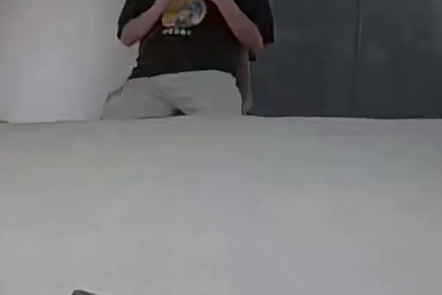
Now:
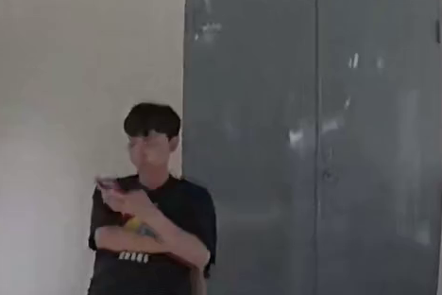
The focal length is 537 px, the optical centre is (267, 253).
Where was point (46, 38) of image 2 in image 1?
out of view
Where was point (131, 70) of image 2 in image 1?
out of view
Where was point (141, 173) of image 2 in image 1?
out of view
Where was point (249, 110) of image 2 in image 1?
out of view
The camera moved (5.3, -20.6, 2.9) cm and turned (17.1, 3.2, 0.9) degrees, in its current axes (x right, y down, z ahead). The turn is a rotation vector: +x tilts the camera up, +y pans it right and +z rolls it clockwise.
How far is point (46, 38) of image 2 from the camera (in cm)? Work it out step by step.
Same point in image 1: out of view, so can't triangulate
Depth by eye ~ 262.1 cm
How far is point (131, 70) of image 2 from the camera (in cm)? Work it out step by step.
Same point in image 1: out of view, so can't triangulate
Depth by eye ~ 269.1 cm
